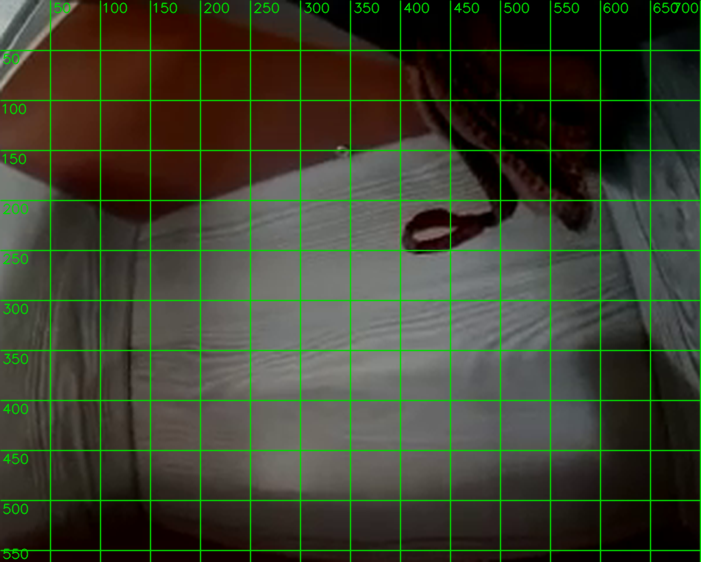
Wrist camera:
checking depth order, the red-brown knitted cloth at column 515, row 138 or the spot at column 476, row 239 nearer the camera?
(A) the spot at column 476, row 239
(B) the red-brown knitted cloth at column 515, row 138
B
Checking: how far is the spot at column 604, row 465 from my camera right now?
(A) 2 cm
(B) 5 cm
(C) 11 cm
C
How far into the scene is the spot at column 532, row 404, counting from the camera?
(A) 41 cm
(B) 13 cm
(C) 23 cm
B
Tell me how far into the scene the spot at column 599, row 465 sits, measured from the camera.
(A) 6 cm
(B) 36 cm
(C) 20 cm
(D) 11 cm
D
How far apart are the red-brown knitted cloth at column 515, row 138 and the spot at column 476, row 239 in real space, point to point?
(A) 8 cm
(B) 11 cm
A
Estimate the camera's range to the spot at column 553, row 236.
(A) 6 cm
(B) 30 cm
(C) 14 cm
C
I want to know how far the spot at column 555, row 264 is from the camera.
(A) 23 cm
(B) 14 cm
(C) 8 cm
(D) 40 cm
B
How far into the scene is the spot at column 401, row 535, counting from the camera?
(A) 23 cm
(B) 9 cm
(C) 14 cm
C
